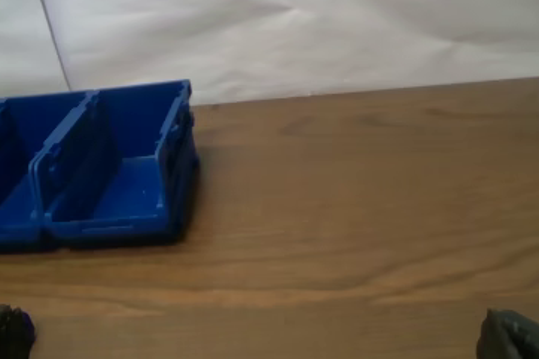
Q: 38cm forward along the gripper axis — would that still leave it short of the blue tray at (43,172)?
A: no
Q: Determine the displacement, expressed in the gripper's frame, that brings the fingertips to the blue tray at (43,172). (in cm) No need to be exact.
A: 17cm to the left, 11cm down, 25cm forward
